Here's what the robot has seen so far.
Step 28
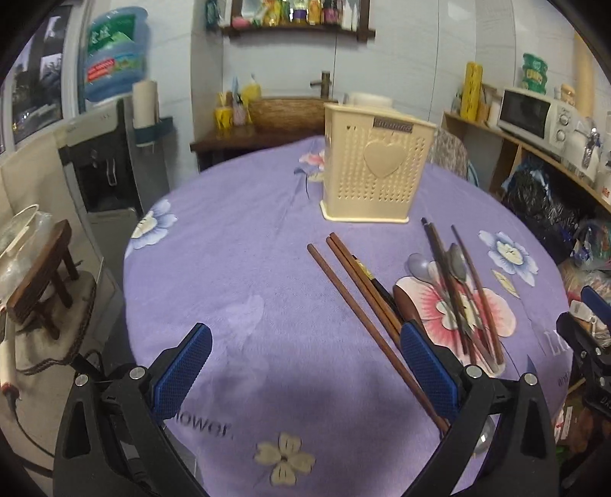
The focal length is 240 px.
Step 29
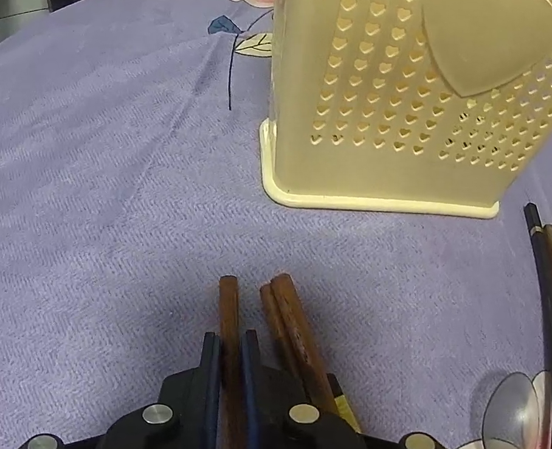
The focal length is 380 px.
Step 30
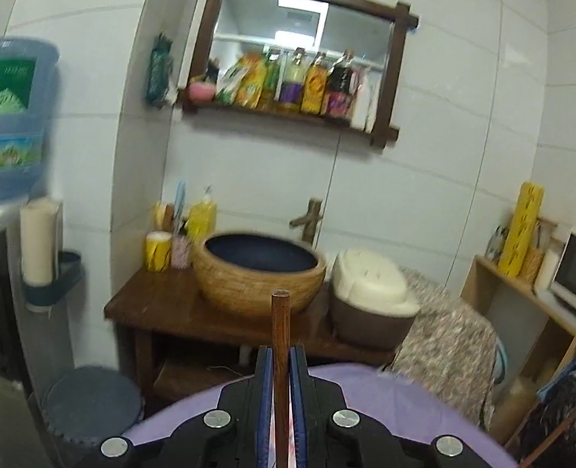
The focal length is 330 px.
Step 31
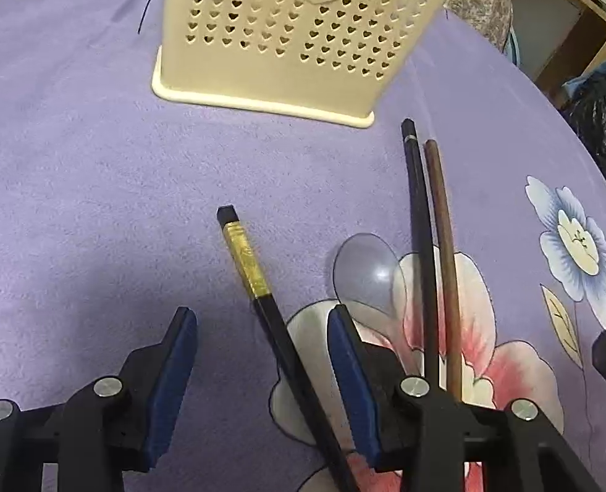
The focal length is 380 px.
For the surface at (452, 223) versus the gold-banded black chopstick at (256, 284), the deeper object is the surface at (452, 223).
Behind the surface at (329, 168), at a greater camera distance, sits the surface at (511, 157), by 87 mm.
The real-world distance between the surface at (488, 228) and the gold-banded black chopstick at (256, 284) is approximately 155 mm.
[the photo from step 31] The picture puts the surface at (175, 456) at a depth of 102 mm.
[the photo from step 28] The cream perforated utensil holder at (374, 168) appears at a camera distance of 271 mm.
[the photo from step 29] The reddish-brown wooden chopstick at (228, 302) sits 132 mm from the camera.
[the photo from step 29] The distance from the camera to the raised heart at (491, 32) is 96 mm.
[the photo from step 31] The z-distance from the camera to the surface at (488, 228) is 215 mm.
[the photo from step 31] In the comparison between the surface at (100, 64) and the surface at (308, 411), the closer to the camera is the surface at (308, 411).
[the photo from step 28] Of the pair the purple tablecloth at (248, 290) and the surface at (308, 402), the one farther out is the purple tablecloth at (248, 290).
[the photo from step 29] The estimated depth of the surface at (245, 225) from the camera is 158 mm.
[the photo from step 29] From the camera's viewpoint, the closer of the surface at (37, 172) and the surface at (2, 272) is the surface at (2, 272).
